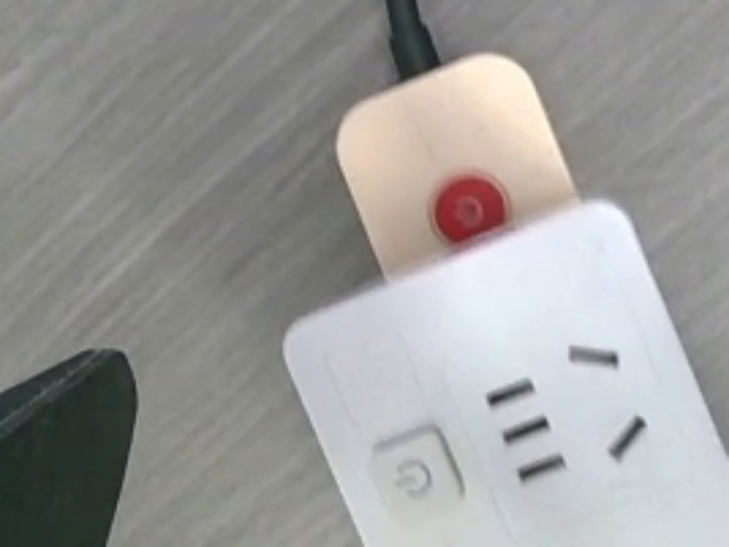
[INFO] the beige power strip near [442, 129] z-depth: 22.6 centimetres
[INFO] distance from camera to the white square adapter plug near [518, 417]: 16.4 centimetres
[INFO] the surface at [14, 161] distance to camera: 27.9 centimetres
